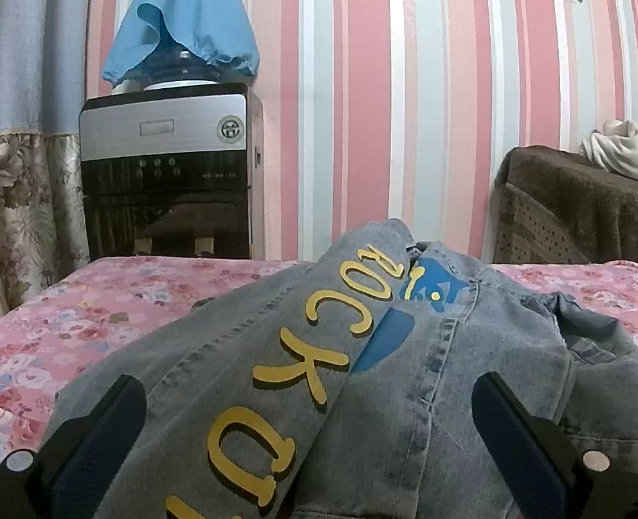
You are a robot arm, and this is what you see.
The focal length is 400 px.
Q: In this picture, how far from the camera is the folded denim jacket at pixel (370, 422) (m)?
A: Estimated at 0.180 metres.
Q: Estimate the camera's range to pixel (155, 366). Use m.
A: Maybe 0.208 metres.
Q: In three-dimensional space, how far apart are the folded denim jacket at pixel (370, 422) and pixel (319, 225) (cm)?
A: 90.4 centimetres or so.
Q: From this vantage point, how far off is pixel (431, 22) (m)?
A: The depth is 0.900 metres.
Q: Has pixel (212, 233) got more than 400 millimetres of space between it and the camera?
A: yes
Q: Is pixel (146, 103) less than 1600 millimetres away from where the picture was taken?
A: yes
